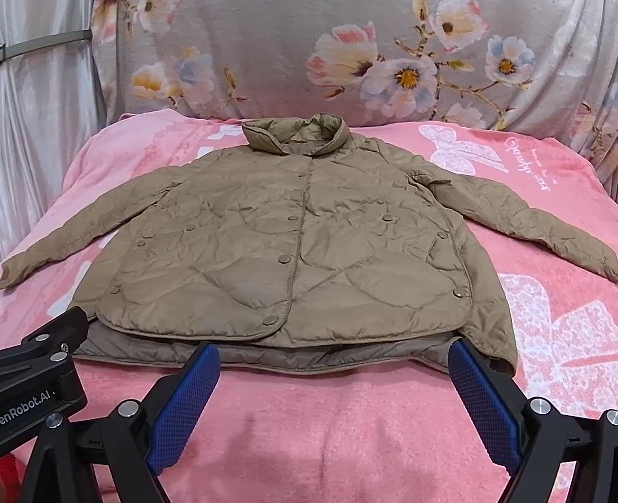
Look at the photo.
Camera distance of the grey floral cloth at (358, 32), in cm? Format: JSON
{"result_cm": 58.5}
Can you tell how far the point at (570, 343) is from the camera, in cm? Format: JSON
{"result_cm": 23.6}
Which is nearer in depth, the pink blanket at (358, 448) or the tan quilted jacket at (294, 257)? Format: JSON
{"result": "pink blanket"}
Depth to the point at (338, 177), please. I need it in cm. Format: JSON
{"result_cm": 50.4}
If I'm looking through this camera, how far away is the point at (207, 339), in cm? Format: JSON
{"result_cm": 23.5}
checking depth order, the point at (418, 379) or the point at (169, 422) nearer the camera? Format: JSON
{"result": "point at (169, 422)"}
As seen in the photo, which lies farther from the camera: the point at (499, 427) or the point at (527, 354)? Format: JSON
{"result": "point at (527, 354)"}
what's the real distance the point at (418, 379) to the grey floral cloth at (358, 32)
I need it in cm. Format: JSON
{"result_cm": 72.9}
